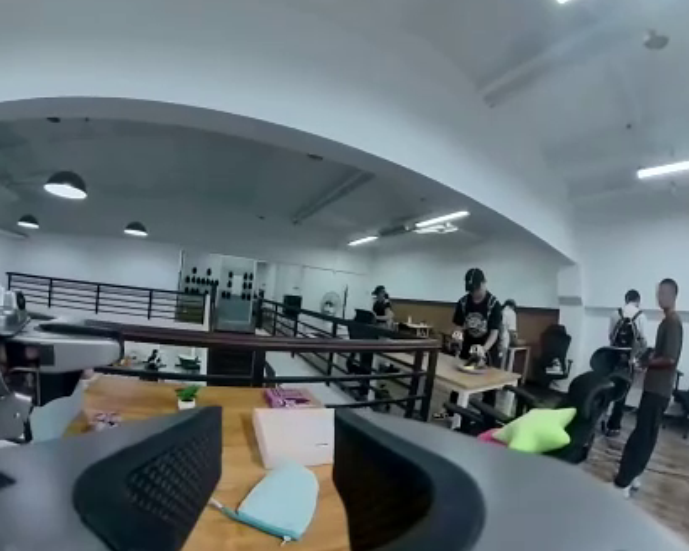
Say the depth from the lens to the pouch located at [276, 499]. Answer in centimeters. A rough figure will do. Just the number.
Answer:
42
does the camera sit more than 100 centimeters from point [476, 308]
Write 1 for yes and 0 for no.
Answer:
1
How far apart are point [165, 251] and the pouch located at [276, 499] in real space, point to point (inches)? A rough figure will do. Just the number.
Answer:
256
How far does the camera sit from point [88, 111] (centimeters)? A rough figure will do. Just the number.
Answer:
79
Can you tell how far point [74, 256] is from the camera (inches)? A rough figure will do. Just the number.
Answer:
152
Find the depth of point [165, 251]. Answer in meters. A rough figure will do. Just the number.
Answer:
5.22
